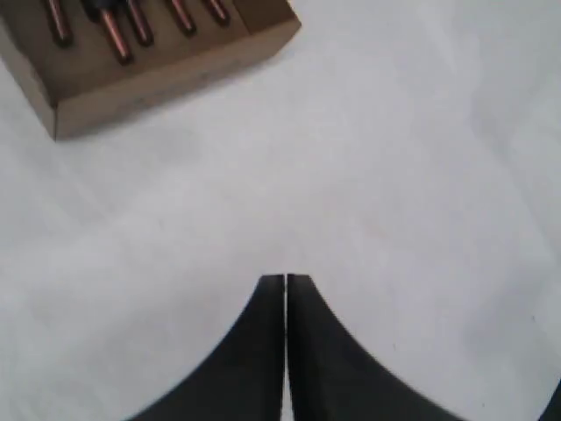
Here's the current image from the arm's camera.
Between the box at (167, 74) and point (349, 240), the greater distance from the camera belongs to point (349, 240).
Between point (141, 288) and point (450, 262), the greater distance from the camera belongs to point (450, 262).
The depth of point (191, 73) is 231 mm.
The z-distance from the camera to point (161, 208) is 251 mm.
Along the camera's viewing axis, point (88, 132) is 235 mm out.
